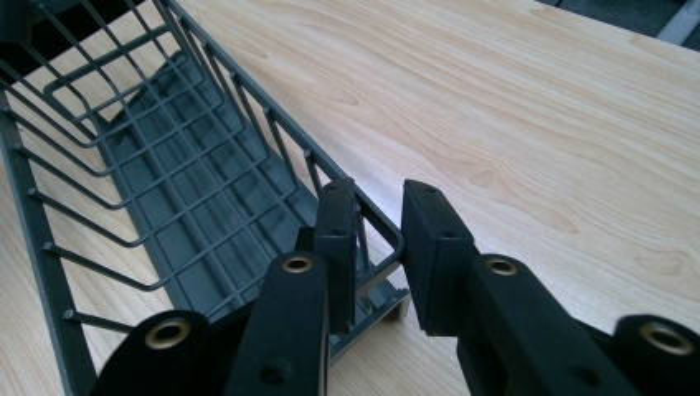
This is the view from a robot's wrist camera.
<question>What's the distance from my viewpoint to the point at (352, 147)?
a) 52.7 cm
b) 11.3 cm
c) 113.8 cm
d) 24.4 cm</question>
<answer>d)</answer>
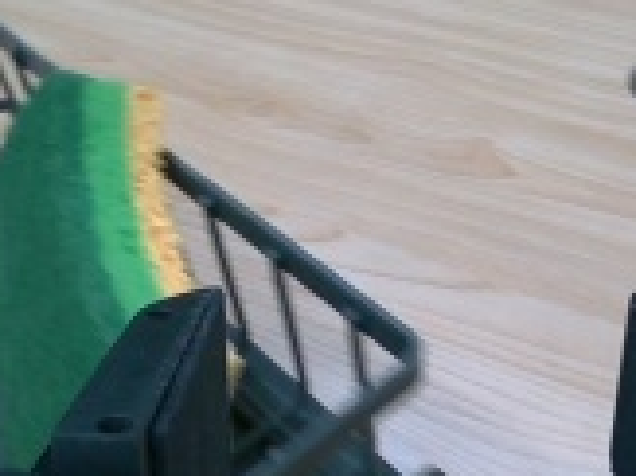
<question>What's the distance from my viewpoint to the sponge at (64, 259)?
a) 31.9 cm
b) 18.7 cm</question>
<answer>b)</answer>
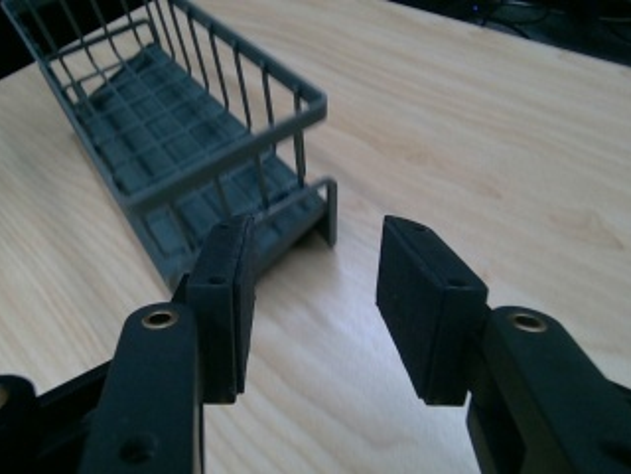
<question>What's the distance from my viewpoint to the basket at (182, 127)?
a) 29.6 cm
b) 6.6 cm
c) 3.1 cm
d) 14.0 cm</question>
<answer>a)</answer>
